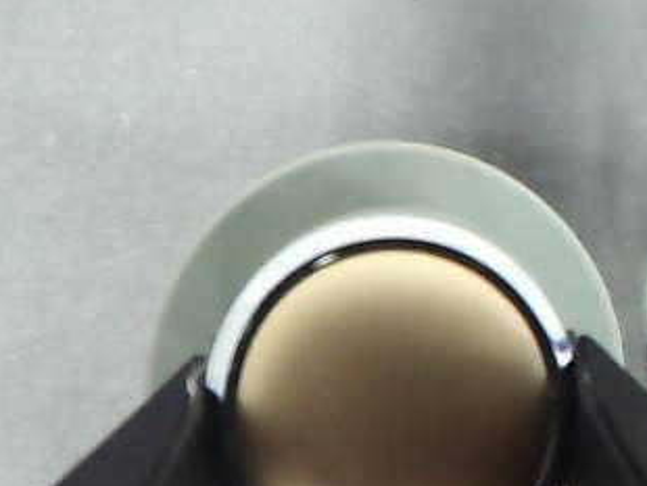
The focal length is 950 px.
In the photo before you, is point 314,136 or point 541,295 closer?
point 541,295

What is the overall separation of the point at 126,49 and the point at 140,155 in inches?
2.20

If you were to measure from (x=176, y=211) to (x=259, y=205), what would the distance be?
0.338 metres

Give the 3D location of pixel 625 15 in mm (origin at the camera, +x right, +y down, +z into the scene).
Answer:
(150, -113, 454)

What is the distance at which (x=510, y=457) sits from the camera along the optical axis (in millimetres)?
112

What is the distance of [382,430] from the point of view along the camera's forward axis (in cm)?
11.3

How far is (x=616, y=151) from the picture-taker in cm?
44.6

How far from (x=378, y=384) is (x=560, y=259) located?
0.039 meters

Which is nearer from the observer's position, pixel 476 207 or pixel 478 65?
pixel 476 207

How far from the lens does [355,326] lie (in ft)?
0.371

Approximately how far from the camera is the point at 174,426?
0.106 m

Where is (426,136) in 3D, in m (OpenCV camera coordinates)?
(0.050, -0.052, 0.457)

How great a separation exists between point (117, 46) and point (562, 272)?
1.263ft

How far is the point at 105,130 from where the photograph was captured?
47.5cm

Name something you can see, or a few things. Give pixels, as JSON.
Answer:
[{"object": "glass lid", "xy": [132, 65]}]

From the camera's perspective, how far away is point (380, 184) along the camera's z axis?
12.7cm

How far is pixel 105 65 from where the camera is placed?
479 mm
